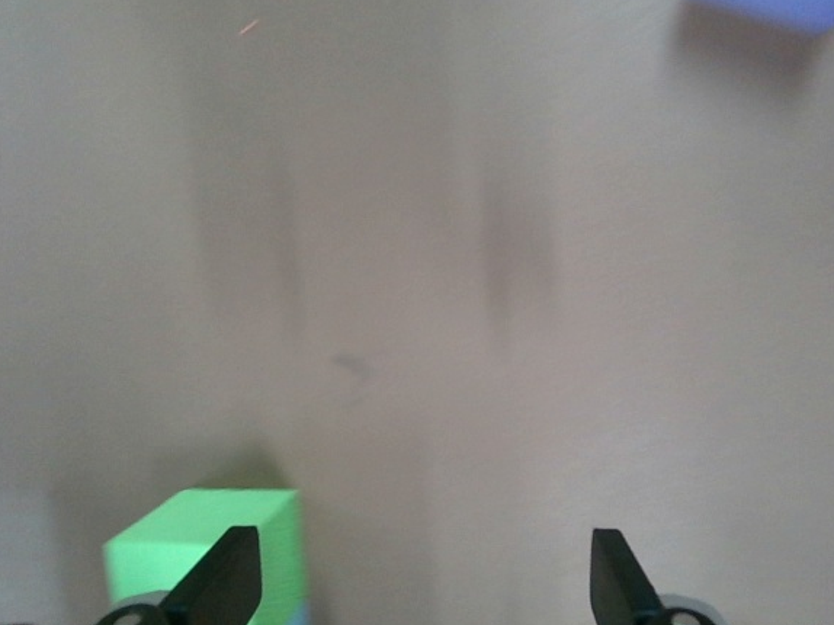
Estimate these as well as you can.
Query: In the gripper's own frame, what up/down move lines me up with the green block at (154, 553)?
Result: Down 3 centimetres
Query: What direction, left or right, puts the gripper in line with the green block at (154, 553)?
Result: Left
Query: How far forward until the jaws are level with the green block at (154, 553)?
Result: 6 centimetres
